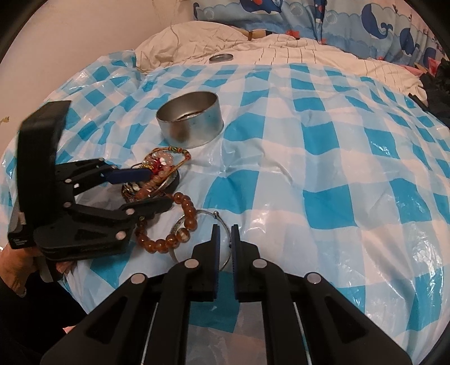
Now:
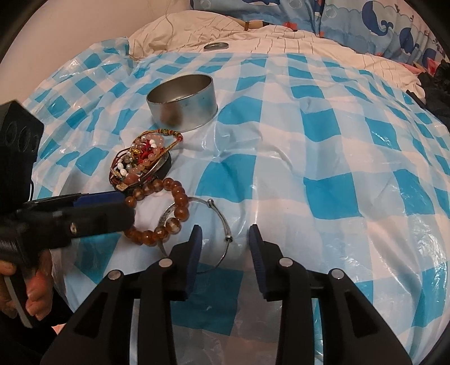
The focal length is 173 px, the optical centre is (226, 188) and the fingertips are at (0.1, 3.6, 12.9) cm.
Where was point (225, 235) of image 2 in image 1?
[228, 242]
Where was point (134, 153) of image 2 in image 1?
[146, 169]
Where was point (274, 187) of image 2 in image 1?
[275, 200]
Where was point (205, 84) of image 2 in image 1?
[211, 102]
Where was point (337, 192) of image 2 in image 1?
[335, 203]
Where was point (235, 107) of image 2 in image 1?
[240, 124]
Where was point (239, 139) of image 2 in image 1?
[243, 155]
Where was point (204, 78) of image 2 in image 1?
[210, 95]
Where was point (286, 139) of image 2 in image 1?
[287, 154]
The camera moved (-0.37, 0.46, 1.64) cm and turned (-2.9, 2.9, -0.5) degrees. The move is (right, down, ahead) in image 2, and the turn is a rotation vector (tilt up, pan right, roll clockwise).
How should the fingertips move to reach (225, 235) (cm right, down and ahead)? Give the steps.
Match in image 1: (228, 242)
Lens distortion: small
Corrected for the turn = (228, 242) rotated by (2.9, -2.9, 0.5) degrees = (219, 233)
Shift in x = 219 - 225 = -6 px, too small to triangulate
Estimated depth ≈ 12.6 cm
Right of the camera = (x - centre x) × depth / focal length = (225 - 226) × 12.6 / 173 = -0.1 cm
Down from the camera = (y - centre y) × depth / focal length = (235 - 188) × 12.6 / 173 = 3.4 cm
From the fingertips = (right, down, depth) - fingertips = (-0.1, 3.4, 12.6) - (0.1, 3.6, 12.9) = (-0.2, -0.2, -0.3) cm
If I closed now, would that point be between the fingertips? yes
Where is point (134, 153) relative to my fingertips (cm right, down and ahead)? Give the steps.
Match in image 1: (146, 169)
Lens distortion: too large to triangulate
Estimated depth ≈ 18.7 cm
Right of the camera ≈ -11.2 cm
Down from the camera ≈ -4.3 cm
From the fingertips = (right, down, depth) - fingertips = (-11.2, -4.3, 18.7) - (0.1, 3.6, 12.9) = (-11.3, -7.9, 5.8) cm
If I closed now, would that point be between the fingertips? no
